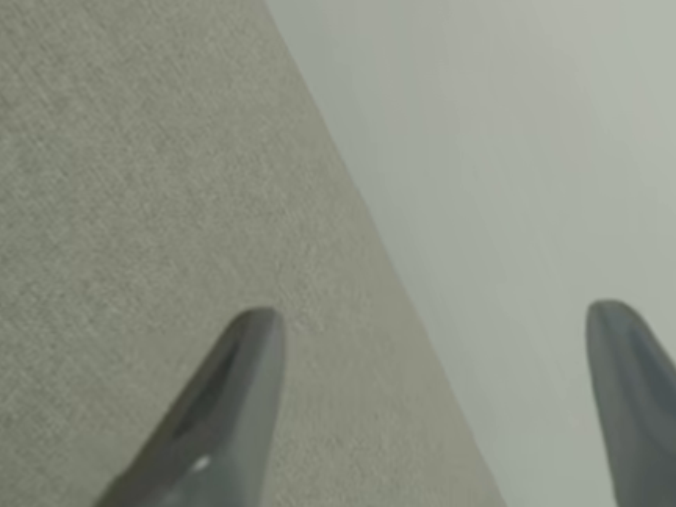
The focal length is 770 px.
Operator: Depth of point 8,13 from the viewer? Reply in plain English.
Robot: I'd estimate 23.2 cm.
Operator: How far apart, point to point, are point 171,468 and point 349,208? Reply in plain English.
Robot: It comes to 35.1 cm.
Operator: What is the depth value of point 318,323? Reply in plain English.
Robot: It's roughly 35.0 cm from the lens.
Operator: Does point 5,407 sit beyond the 9.5 cm mark from the camera? (yes/no)
Robot: yes
Operator: How far off is point 349,208 from whoever took this picture? Reply in plain English.
Robot: It's about 42.8 cm away.
Operator: Please tell me the depth of point 205,143 as seen from the camera. Reply in plain English.
Robot: Roughly 30.6 cm from the viewpoint.
Operator: Is the camera closer to point 171,468 than to point 393,79? (yes/no)
Robot: yes
Operator: What distance separates point 5,407 from point 8,13? Reply in plain English.
Robot: The distance is about 11.1 cm.
